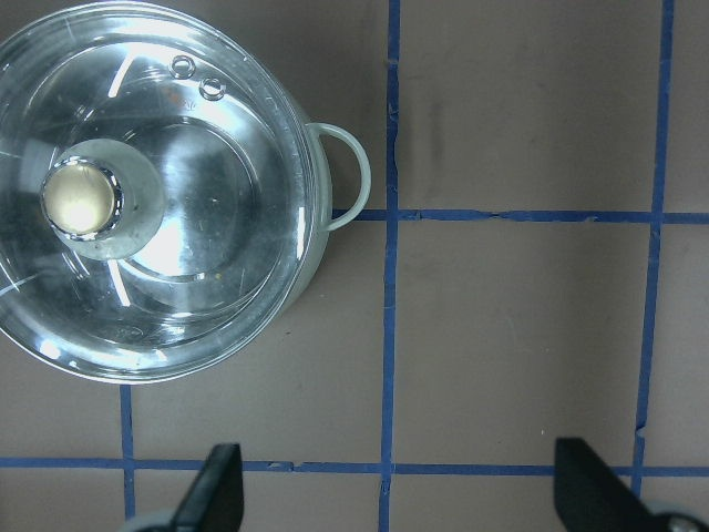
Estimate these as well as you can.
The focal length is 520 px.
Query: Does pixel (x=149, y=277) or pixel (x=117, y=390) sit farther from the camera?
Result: Pixel (x=117, y=390).
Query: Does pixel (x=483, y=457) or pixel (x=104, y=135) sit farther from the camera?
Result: Pixel (x=483, y=457).
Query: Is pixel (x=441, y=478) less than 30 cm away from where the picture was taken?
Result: No.
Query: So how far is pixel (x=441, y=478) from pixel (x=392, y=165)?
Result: 29.3 cm.
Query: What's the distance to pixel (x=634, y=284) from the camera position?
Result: 46.1 cm.
